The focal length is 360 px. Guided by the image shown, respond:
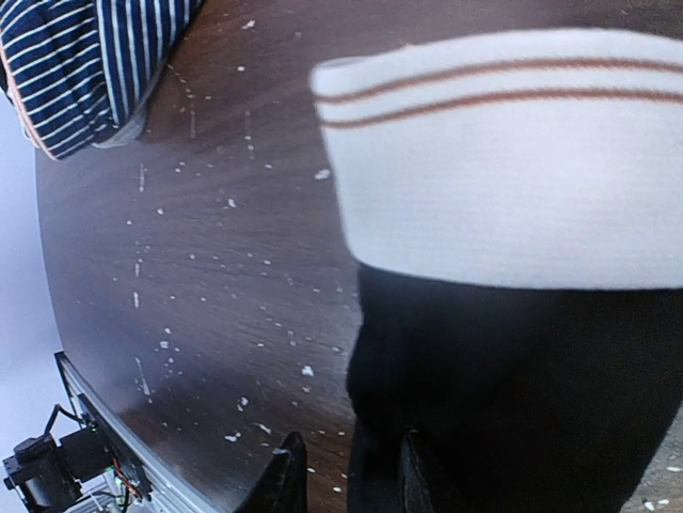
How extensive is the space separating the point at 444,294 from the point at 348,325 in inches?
1.38

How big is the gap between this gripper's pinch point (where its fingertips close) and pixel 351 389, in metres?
0.03

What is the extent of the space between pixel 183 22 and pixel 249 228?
10.1 cm

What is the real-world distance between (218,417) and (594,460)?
175 millimetres

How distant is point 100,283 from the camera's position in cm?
24.4

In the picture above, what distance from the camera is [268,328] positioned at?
0.14m

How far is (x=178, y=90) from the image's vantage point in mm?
145

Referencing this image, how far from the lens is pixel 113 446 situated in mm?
323

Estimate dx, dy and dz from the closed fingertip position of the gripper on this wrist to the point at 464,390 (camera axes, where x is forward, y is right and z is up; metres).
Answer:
(0.002, 0.032, 0.016)

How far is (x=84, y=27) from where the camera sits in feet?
0.34

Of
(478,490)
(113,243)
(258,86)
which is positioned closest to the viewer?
(478,490)

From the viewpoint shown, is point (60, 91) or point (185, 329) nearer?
point (60, 91)

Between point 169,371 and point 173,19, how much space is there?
191 mm

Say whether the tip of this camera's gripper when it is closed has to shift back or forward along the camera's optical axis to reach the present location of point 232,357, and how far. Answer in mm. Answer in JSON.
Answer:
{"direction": "forward", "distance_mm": 62}

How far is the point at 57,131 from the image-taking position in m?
0.12

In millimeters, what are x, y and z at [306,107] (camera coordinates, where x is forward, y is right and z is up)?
(108, -13, 46)

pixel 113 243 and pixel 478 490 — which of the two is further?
pixel 113 243

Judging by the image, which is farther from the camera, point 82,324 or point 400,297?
point 82,324

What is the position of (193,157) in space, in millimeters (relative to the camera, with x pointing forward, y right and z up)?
(144, -66, 42)

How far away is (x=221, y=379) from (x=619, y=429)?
16.4 cm

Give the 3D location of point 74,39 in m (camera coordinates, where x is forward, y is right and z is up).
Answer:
(0.103, -0.114, 0.090)

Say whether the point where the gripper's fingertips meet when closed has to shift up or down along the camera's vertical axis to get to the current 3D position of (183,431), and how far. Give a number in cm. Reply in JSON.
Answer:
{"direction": "down", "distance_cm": 6.5}

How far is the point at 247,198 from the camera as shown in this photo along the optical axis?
0.425 feet

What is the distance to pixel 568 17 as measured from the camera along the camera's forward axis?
0.06 metres

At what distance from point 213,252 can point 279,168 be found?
52mm

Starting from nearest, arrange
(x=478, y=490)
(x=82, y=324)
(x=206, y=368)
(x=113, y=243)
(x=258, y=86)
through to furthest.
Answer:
1. (x=478, y=490)
2. (x=258, y=86)
3. (x=206, y=368)
4. (x=113, y=243)
5. (x=82, y=324)

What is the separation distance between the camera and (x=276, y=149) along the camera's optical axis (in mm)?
118
